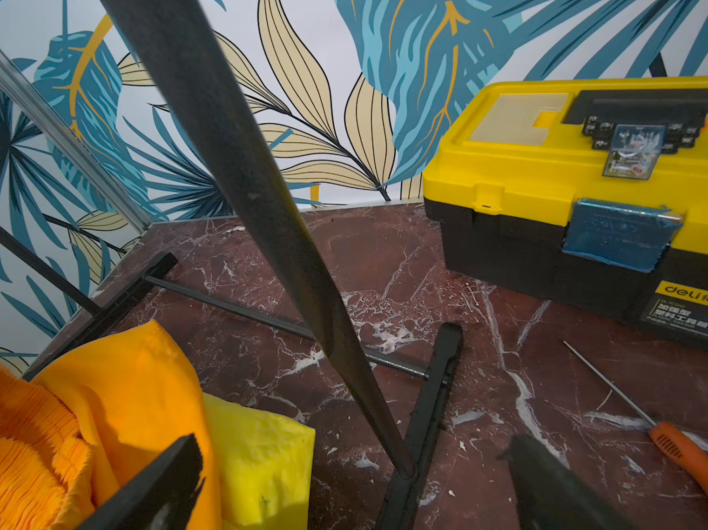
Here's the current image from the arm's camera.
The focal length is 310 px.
**From the middle of the image, which direction, left or right, should a sideways sweep go so that it meets the yellow label near (701, 296) on its way to the border?
[A] right [B] left**
[A] right

**In an upside-down mirrored copy of this picture, flipped only top to bottom, which half holds the part of the toolbox near (617, 198): right or left?
[A] left [B] right**
[B] right

**Gripper shoves the yellow label near (701, 296) sideways, camera view: which way does it go, left or right?
[A] right [B] left**
[A] right

